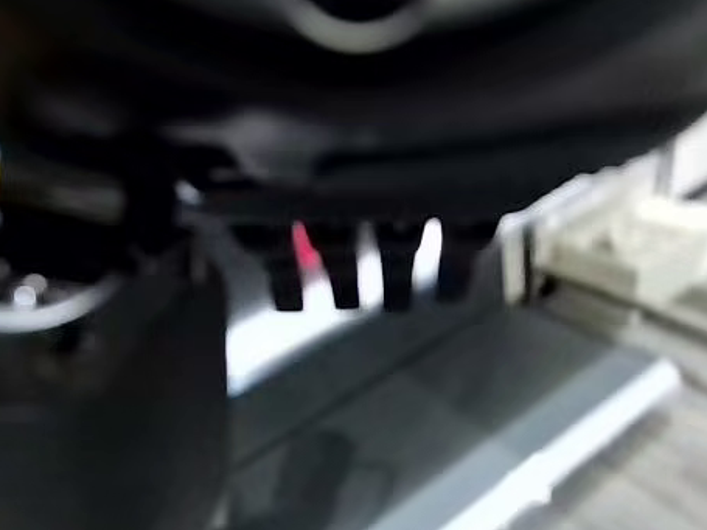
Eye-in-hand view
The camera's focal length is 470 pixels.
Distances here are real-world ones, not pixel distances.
<question>How far is pixel <53, 428> from pixel <28, 404>?</question>
<answer>The distance is about 6 millimetres.</answer>
<question>What's the distance from my viewpoint to pixel <196, 314>?</question>
<answer>It's roughly 88 millimetres from the lens.</answer>
<question>What's the depth to pixel <107, 296>?</question>
<answer>The depth is 71 millimetres.</answer>
<question>From this vantage point, how far off is pixel <187, 261>?</question>
<answer>84 millimetres.</answer>
<question>Tell me which of pixel <557, 392> and pixel <599, 168> is more distant from the lens.</question>
<answer>Probably pixel <557, 392>.</answer>
<question>Please verify whether the lens is less than 200 millimetres from pixel <53, 428>.</question>
<answer>yes</answer>
<question>Give me the range from the camera to pixel <28, 404>.</question>
<answer>Roughly 69 millimetres.</answer>
